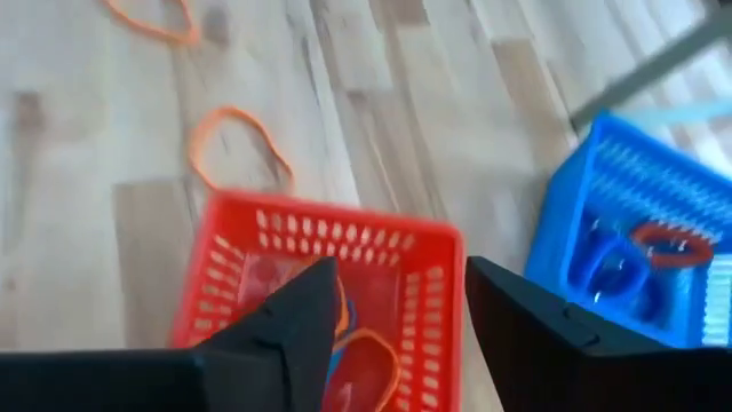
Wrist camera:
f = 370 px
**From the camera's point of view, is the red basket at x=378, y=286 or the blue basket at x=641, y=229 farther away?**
The blue basket, it's more distant.

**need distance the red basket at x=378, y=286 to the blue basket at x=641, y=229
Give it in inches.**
I get 7.3 in.

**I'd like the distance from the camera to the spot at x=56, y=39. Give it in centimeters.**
Roughly 21.7 cm.

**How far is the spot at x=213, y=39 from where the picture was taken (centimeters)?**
Close to 23.9 cm.

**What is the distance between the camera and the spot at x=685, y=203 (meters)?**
I'd estimate 0.239 m.

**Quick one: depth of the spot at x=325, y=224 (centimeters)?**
Depth: 17.2 cm.

